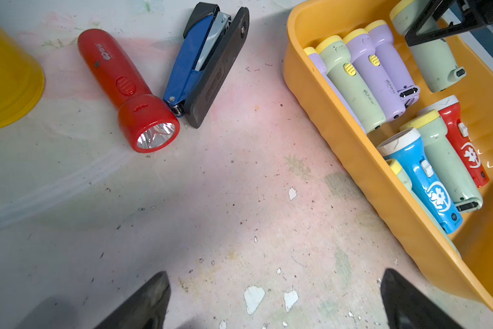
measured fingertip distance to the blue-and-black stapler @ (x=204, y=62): 8 inches
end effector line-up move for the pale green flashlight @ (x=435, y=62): right: 8 inches; up: 2 inches
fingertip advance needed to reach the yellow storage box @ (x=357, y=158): 6 inches
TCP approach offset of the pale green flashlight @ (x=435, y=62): 9 inches
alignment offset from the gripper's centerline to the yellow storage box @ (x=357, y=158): right: 3 inches; down: 1 inch
